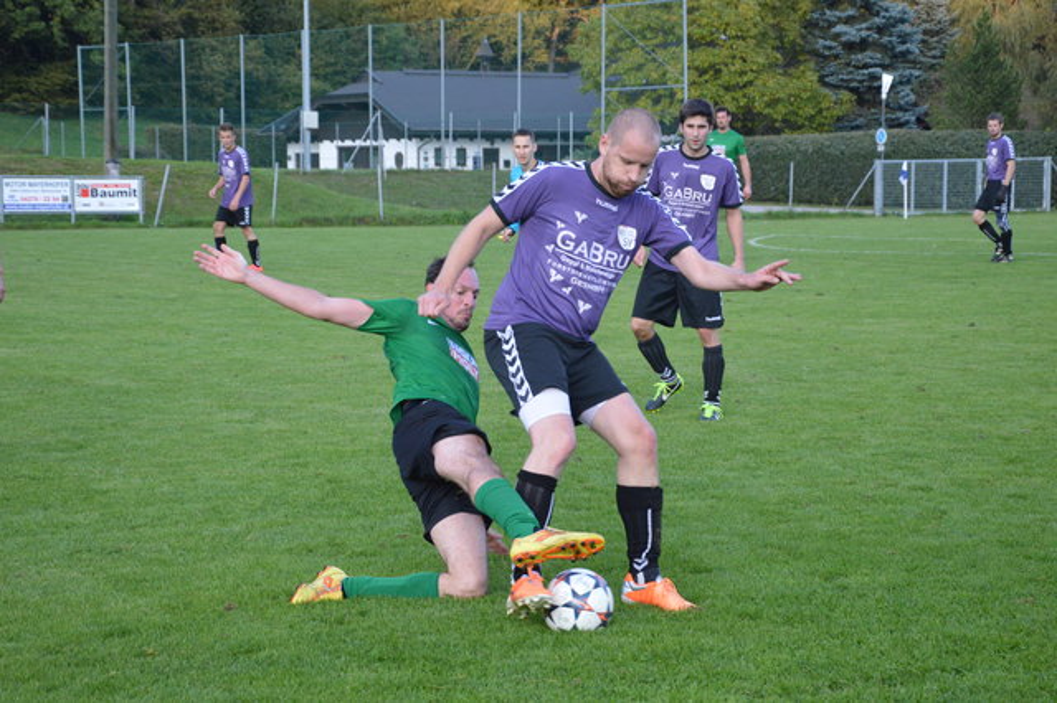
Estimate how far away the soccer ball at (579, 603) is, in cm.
478.9
